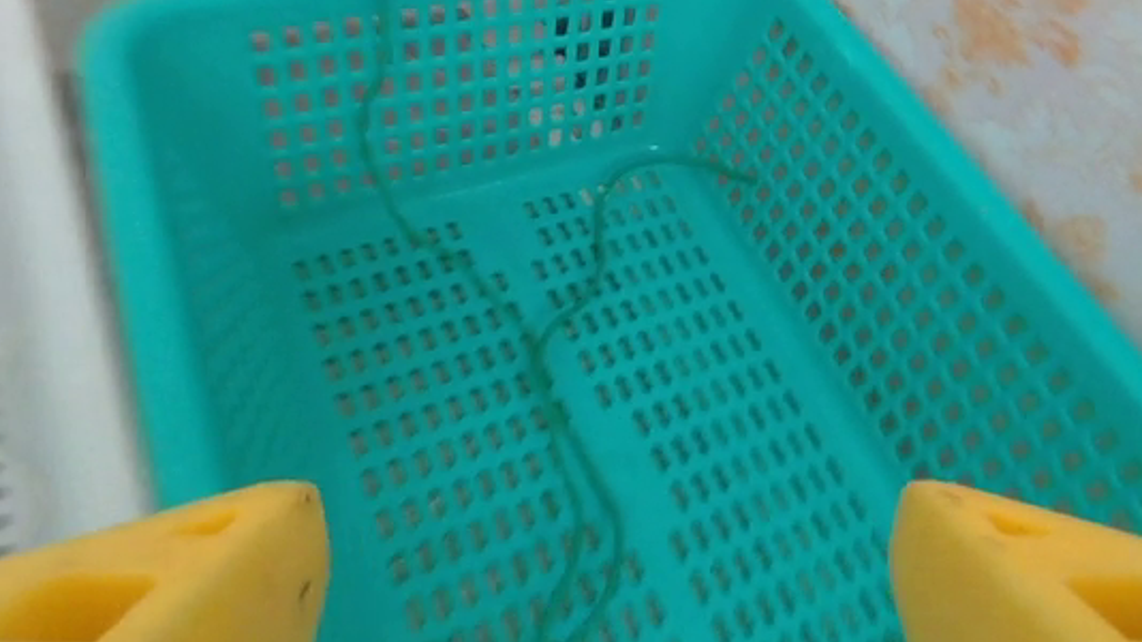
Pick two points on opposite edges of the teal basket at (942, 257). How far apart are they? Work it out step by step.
Physical size ~ 26.8 cm
Opposite edges: (137, 402), (1079, 285)
Size in the image = sqrt((1079 - 137)**2 + (402 - 285)**2) = 949 px
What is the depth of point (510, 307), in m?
0.339
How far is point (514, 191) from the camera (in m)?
0.372
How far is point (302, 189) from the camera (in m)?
0.328
